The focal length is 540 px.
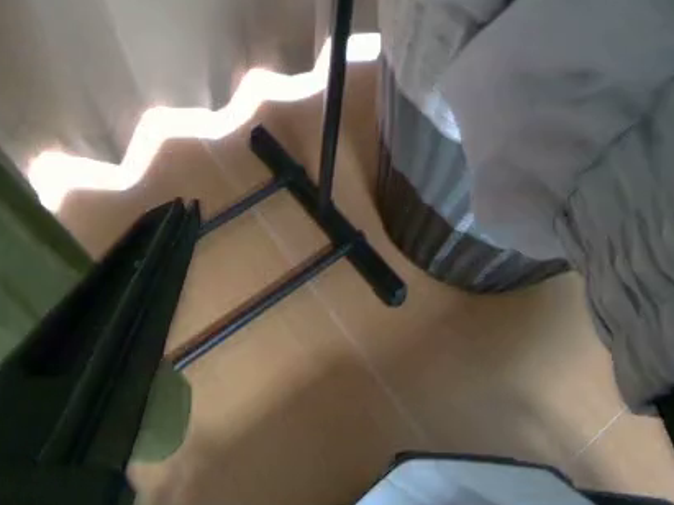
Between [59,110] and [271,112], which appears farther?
[271,112]

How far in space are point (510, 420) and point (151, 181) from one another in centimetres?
63.3

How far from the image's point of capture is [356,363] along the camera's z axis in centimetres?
75.1

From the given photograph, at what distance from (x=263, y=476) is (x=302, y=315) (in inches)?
8.51

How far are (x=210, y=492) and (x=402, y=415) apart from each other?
0.261 metres

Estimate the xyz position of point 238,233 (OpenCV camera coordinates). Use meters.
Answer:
(-0.149, -0.030, 0.814)

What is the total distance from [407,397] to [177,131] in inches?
20.02

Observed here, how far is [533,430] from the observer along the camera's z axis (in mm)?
731

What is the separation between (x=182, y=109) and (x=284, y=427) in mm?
464

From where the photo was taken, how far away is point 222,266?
79.1cm

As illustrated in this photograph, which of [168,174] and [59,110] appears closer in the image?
[59,110]

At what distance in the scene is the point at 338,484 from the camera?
2.235ft

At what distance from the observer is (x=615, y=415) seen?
2.453 ft

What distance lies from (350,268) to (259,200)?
0.576 feet

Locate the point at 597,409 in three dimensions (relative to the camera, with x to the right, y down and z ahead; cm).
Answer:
(37.0, 22.2, 75.2)

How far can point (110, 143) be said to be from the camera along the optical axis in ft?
2.423

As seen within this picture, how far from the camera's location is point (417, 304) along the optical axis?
795mm

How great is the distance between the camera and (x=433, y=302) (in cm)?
79.8

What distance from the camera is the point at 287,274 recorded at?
79.5cm

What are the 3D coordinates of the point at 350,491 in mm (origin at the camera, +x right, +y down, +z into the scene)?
(17, 301, 681)
